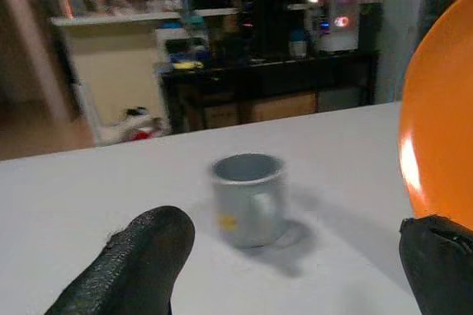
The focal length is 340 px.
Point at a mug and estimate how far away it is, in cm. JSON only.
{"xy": [245, 198], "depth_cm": 32.0}
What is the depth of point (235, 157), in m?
0.38
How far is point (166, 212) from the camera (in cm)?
8.9
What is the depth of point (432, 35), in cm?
23.9
